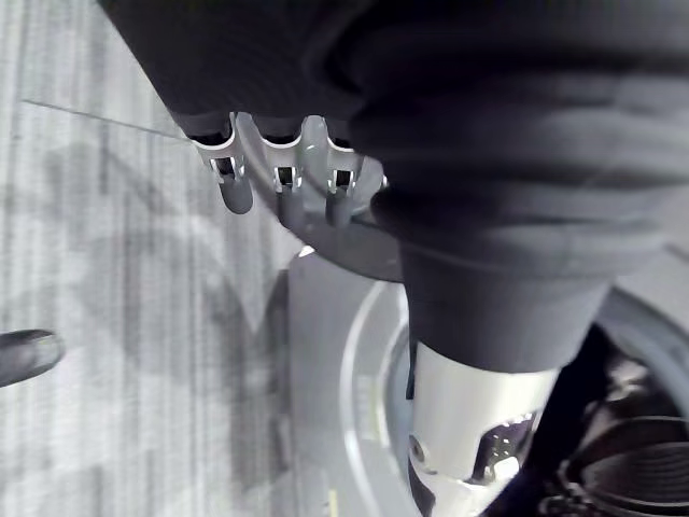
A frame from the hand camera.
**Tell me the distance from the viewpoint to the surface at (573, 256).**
Roughly 5 cm

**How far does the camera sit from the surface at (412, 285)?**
Roughly 7 cm

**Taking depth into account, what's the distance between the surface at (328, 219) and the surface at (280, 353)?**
Roughly 52 cm

